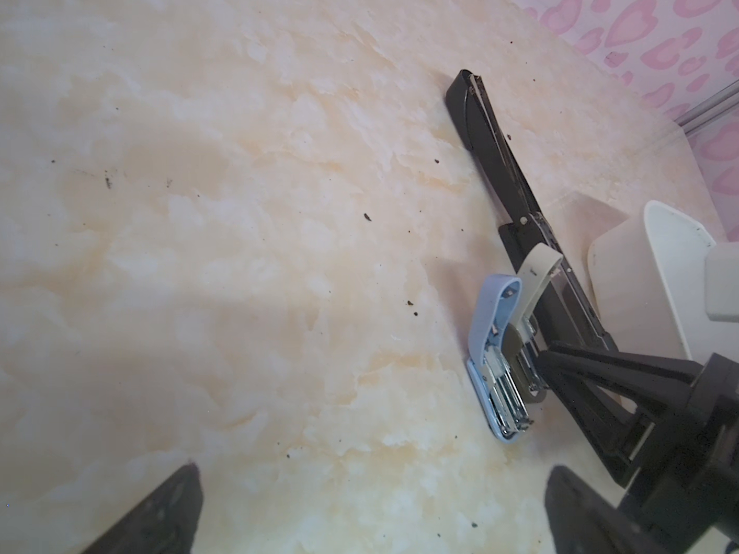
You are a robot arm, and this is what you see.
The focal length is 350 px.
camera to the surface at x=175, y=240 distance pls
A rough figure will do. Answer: 18 centimetres from the camera.
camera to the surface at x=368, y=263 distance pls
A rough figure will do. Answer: 23 centimetres from the camera.
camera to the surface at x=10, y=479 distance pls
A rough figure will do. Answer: 13 centimetres from the camera.
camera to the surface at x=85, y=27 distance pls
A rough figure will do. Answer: 20 centimetres from the camera.
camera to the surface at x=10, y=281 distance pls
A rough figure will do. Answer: 14 centimetres from the camera.
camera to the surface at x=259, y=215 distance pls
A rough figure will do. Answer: 21 centimetres from the camera.
